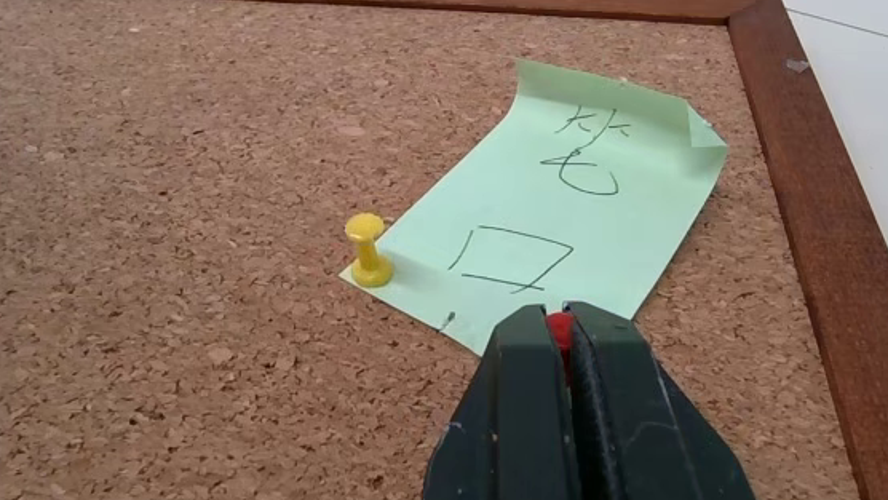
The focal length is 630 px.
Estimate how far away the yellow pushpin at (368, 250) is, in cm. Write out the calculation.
True span ≈ 1.4 cm
Endpoints: (363, 212), (374, 286)
Span in the image = √((374 − 363)² + (286 − 212)²) = 75 px
Distance = focal length × true span ÷ span in the image = 630 × 1.4 ÷ 75 = 11.8 cm
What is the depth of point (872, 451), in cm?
9.3
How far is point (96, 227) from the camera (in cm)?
12.3
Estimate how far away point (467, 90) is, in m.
0.158
